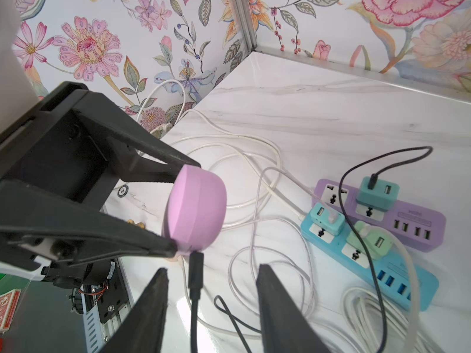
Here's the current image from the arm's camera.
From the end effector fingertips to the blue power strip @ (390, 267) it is 0.305 metres.
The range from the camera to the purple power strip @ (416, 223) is 0.275 metres.
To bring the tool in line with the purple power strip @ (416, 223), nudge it right.
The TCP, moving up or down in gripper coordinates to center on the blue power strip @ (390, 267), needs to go 0.140 metres down.
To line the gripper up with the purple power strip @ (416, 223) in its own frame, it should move 0.288 metres to the right and 0.098 metres down.
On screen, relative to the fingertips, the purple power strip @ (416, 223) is higher.
